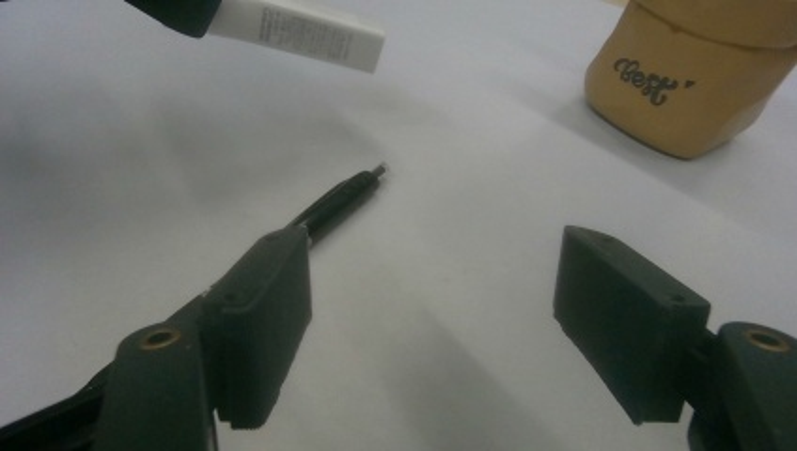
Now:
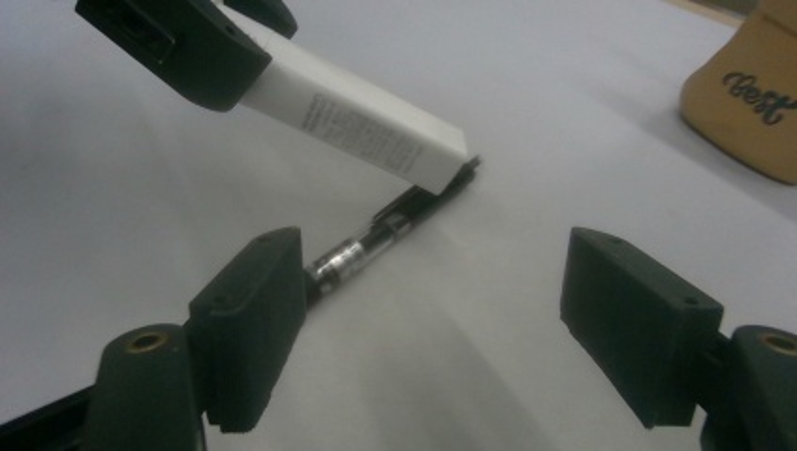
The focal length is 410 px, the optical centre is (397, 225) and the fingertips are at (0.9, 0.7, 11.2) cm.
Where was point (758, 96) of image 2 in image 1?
[643, 80]
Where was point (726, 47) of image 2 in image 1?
[613, 35]
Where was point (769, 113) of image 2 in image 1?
[655, 95]
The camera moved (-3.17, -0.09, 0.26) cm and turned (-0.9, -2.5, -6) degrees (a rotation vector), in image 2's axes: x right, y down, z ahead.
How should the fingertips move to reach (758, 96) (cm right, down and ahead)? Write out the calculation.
Match in image 1: (643, 80)
Lens distortion: small
Corrected for the turn = (643, 80) rotated by (0.9, 2.5, 6) degrees = (684, 97)
Shift in x = 684 − 758 = -74 px
Pixels from centre = 684 − 397 = 287 px
Depth = (focal length × move right − pixels from centre × move ahead) / shift = (410 × (-3.17) − 287 × 0.26) / (-74) = (-1299.7 − 74.62) / (-74) = -1374.32 / (-74) = 18.6 cm
Right of the camera = (x − centre x) × depth / focal length = (758 − 397) × 18.6 / 410 = 16.4 cm
Down from the camera = (y − centre y) × depth / focal length = (96 − 225) × 18.6 / 410 = -5.9 cm
Offset = (right, down, depth) − fingertips = (16.4, -5.9, 18.6) − (0.9, 0.7, 11.2) = (15.5, -6.6, 7.4) cm
Is that point where the fingertips would close? no
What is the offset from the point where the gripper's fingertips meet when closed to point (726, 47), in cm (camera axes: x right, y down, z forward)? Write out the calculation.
Match in image 1: (613, 35)
Lens distortion: small
Corrected for the turn = (613, 35) rotated by (0.9, 2.5, 6) degrees = (658, 48)
Shift in x = 658 − 726 = -68 px
Pixels from centre = 658 − 397 = 261 px
Depth = (focal length × move right − pixels from centre × move ahead) / shift = (410 × (-3.17) − 261 × 0.26) / (-68) = (-1299.7 − 67.86) / (-68) = -1367.56 / (-68) = 20.1 cm
Right of the camera ≈ 16.3 cm
Down from the camera ≈ -8.8 cm
Offset = (right, down, depth) − fingertips = (16.3, -8.8, 20.1) − (0.9, 0.7, 11.2) = (15.4, -9.5, 8.9) cm
Is that point where the fingertips would close? no
